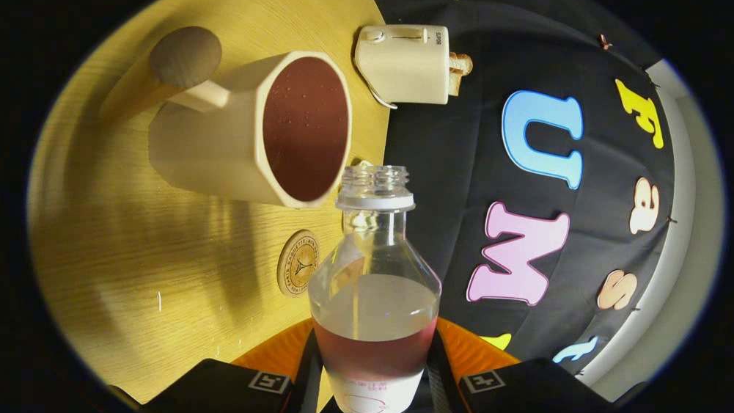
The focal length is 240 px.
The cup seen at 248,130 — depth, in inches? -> The z-distance from the camera to the cup seen at 248,130 is 2.1 inches.
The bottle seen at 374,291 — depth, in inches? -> The z-distance from the camera to the bottle seen at 374,291 is 3.4 inches.
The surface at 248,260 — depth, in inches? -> The z-distance from the camera to the surface at 248,260 is 7.5 inches.
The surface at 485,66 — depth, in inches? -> The z-distance from the camera to the surface at 485,66 is 23.2 inches.
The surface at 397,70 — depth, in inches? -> The z-distance from the camera to the surface at 397,70 is 13.5 inches.
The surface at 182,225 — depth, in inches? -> The z-distance from the camera to the surface at 182,225 is 5.0 inches.
